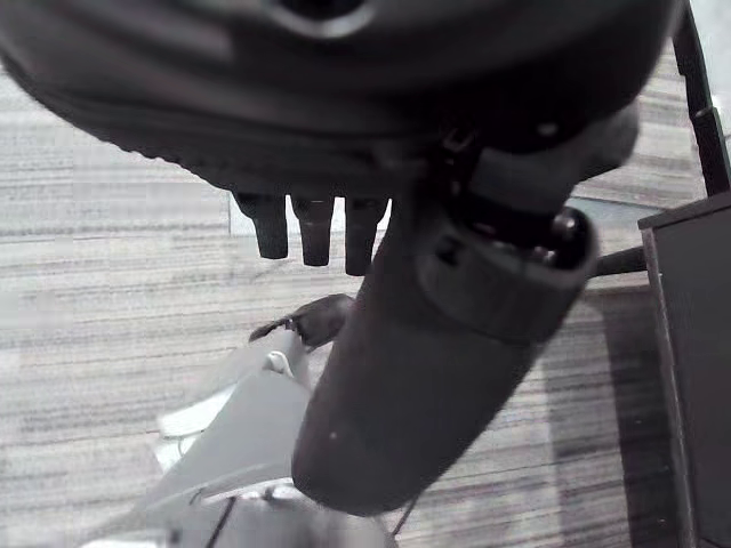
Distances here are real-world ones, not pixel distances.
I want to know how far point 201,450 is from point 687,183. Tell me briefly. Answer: Best guess: 1137 millimeters.
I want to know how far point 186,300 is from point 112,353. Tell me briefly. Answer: Best guess: 147 millimeters.
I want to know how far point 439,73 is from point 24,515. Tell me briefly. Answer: Best guess: 850 millimeters.
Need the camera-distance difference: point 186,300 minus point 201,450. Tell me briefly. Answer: Point 186,300 sits 480 millimeters further back.
